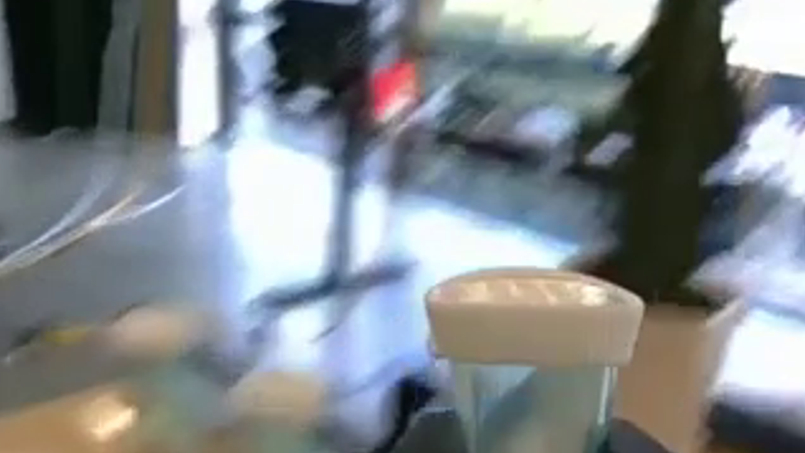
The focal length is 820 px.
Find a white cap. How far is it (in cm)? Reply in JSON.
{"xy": [542, 317], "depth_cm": 9.1}
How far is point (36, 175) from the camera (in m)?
4.116
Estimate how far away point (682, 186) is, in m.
0.549
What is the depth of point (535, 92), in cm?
361.1
